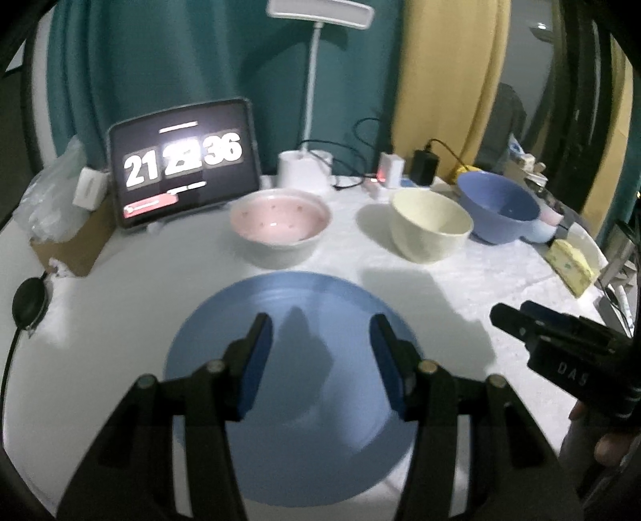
### Estimate depth: the pink bowl at (x=281, y=227). Measure in meters. Number only.
0.326

### Estimate depth: the blue plate at (x=289, y=361). Measure in meters. Number only.
0.190

### Estimate depth: pixel (x=316, y=160). Measure in meters. Number only.
0.381

